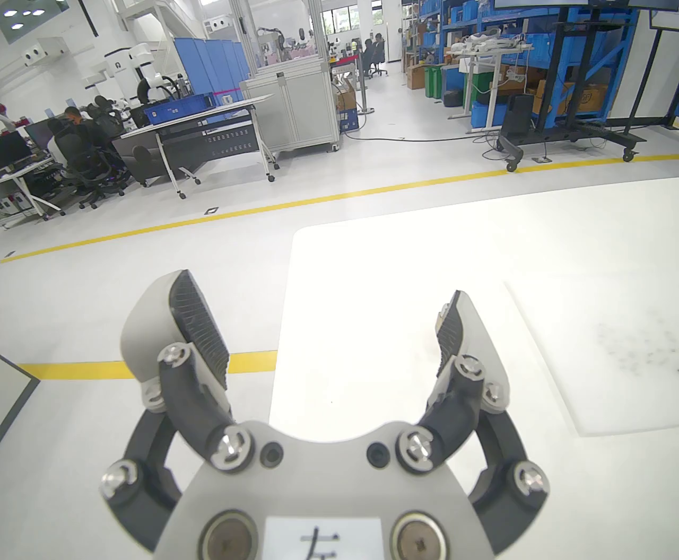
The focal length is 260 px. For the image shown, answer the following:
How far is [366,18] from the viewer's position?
5245 millimetres

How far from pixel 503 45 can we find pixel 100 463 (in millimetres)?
4027

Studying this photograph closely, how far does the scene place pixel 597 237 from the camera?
0.369 metres

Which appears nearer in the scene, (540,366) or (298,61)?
(540,366)

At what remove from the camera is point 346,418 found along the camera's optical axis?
0.263 metres

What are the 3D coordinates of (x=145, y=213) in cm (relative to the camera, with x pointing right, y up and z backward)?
(-201.5, 73.1, -268.9)

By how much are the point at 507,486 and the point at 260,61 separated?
3644mm

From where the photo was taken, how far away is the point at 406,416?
0.255 metres

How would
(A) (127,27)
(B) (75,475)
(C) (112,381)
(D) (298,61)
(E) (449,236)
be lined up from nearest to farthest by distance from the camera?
(E) (449,236) < (B) (75,475) < (C) (112,381) < (D) (298,61) < (A) (127,27)

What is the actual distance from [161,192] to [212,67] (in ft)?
7.765

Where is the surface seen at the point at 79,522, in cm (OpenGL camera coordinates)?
(-93.9, -90.3, -81.1)

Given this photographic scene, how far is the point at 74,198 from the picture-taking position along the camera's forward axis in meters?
3.548

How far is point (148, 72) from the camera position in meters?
2.737

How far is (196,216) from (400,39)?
665.2cm

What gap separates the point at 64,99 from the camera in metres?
3.552

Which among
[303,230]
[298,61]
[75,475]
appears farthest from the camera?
[298,61]

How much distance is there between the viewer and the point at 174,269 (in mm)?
1824

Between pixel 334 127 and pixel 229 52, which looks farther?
pixel 229 52

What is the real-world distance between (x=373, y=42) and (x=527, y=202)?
288.08 inches

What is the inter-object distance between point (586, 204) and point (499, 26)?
3.857m

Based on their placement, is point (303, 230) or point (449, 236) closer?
point (449, 236)

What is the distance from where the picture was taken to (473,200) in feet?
5.858

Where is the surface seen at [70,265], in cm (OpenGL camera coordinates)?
(-237.3, 13.8, -217.5)
